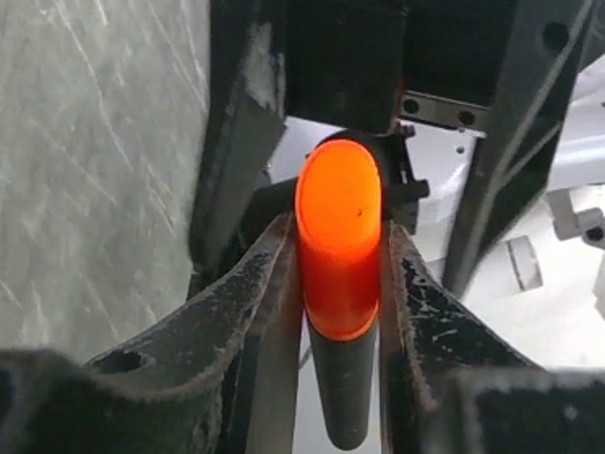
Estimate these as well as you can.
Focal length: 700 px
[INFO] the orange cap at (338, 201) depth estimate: 12 cm
